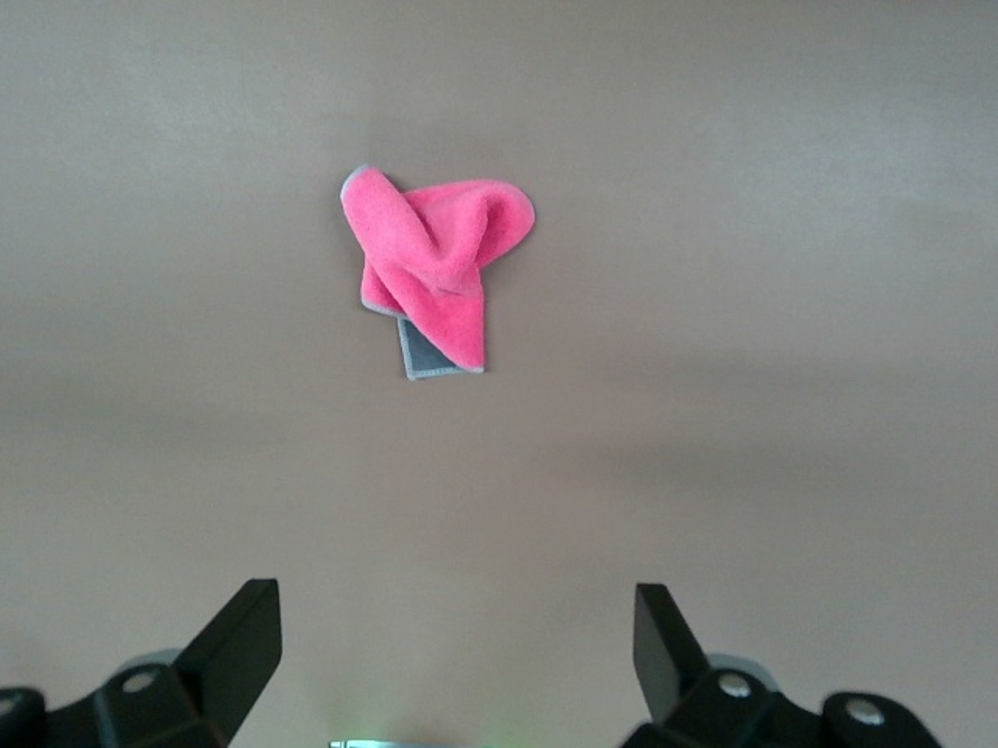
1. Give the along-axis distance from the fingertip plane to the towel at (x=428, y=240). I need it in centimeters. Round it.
33 centimeters
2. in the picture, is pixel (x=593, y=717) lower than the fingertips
yes
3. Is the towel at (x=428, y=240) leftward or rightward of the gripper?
left
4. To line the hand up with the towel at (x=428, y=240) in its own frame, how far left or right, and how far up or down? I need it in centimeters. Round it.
left 4 centimeters and up 13 centimeters
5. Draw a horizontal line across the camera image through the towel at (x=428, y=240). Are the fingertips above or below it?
below
